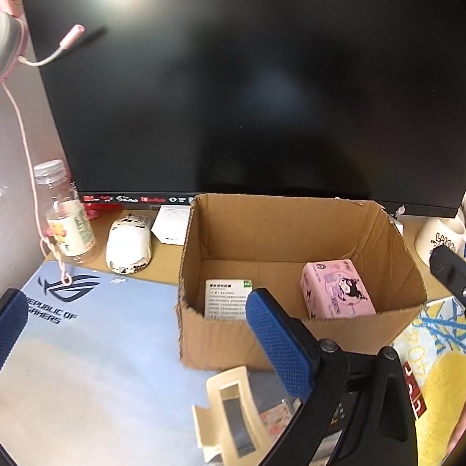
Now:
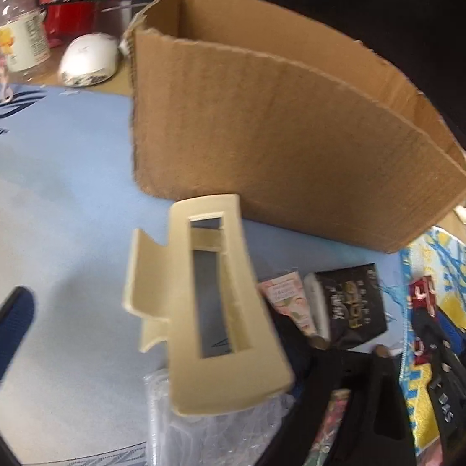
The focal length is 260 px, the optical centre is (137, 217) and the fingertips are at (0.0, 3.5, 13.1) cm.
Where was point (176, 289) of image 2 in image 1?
[220, 430]
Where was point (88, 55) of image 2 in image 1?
[129, 249]
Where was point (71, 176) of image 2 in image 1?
[135, 358]
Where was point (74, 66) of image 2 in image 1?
[119, 258]
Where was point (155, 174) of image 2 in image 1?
[194, 360]
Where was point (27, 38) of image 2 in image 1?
[76, 231]
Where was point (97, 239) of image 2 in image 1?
[161, 400]
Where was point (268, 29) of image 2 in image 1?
[266, 215]
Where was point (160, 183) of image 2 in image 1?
[197, 364]
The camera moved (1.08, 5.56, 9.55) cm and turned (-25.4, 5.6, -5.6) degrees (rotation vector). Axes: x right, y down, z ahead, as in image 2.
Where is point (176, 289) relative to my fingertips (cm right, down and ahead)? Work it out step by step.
In image 1: (220, 430)
Lens distortion: too large to triangulate
Estimated depth ≈ 9.6 cm
Right of the camera ≈ 1.5 cm
Down from the camera ≈ 2.8 cm
From the fingertips = (right, down, depth) - fingertips = (1.5, 2.8, 9.6) - (0.0, 3.5, 13.1) = (1.5, -0.7, -3.5) cm
Would the fingertips close on that exact spot? maybe
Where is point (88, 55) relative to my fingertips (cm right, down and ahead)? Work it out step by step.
In image 1: (129, 249)
Lens distortion: too large to triangulate
Estimated depth ≈ 22.9 cm
Right of the camera ≈ -5.1 cm
Down from the camera ≈ -16.9 cm
From the fingertips = (right, down, depth) - fingertips = (-5.1, -16.9, 22.9) - (0.0, 3.5, 13.1) = (-5.1, -20.4, 9.8) cm
Would the fingertips close on that exact spot? no
